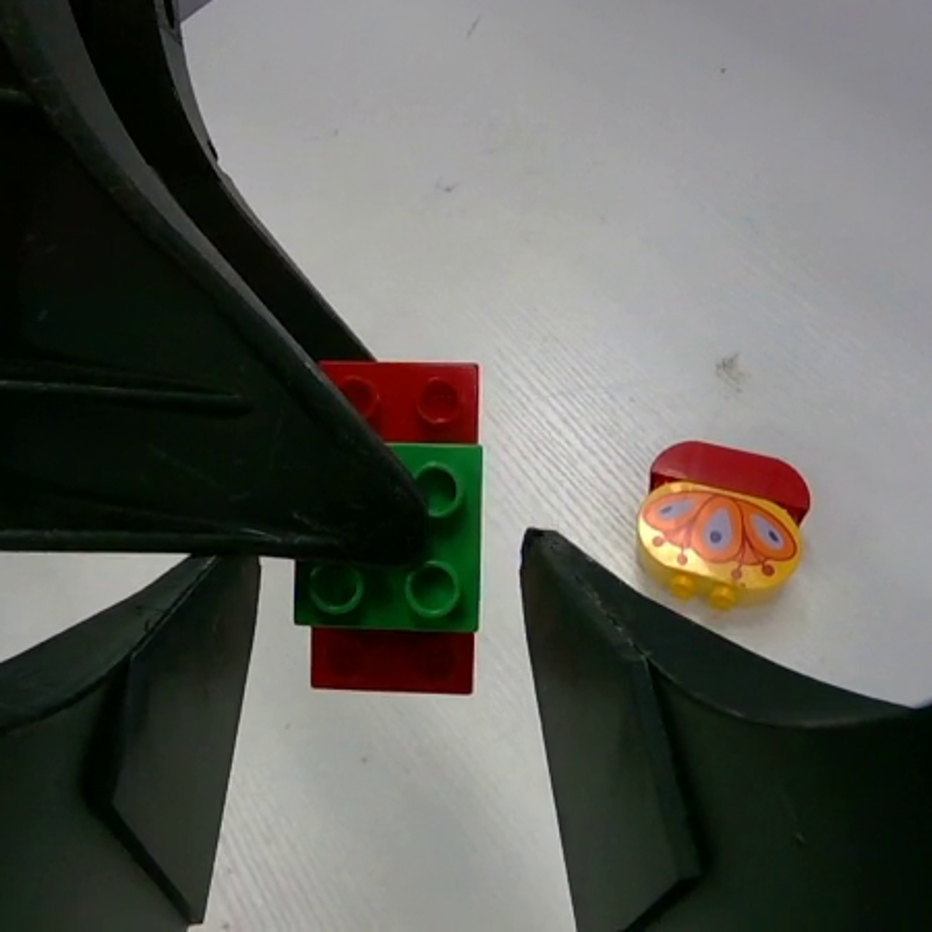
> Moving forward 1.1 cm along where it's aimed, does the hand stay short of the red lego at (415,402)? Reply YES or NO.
YES
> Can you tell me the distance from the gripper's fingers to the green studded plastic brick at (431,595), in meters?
0.016
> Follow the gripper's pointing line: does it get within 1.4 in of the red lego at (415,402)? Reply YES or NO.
YES
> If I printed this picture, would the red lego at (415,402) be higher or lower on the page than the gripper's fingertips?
higher
